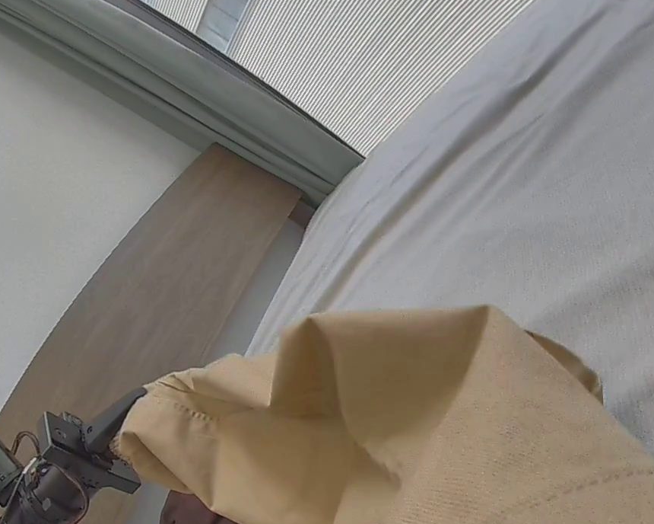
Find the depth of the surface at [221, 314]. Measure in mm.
1148
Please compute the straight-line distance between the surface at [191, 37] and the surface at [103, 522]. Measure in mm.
1516
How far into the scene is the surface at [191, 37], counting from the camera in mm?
1347
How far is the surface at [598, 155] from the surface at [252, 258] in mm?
1123
